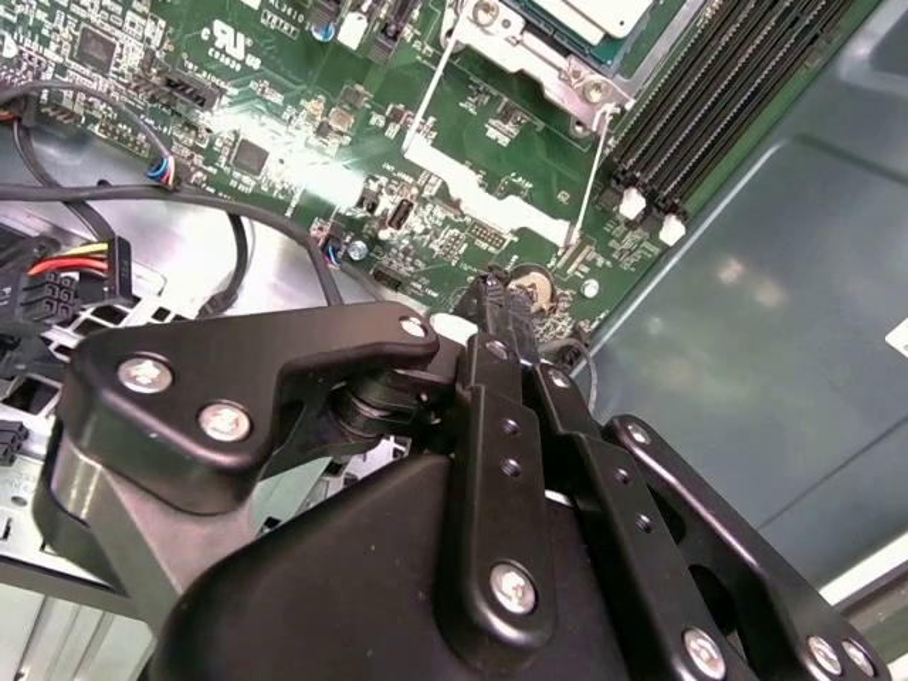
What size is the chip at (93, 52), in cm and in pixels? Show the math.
Real span ≈ 1.2 cm
Edge pixels: (87, 67), (102, 35)
Span in the image = sqrt((102 - 87)^2 + (67 - 35)^2) = 35 px
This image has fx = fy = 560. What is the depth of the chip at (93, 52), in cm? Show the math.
Depth = focal length * real span / span in the image = 560 * 1.2 / 35 = 19.2 cm
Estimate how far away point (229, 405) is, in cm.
7.4
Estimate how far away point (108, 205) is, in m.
0.23
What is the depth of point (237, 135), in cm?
20.6
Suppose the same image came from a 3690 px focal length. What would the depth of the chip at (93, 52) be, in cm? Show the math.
Depth = focal length * real span / span in the image = 3690 * 1.2 / 35 = 126.5 cm
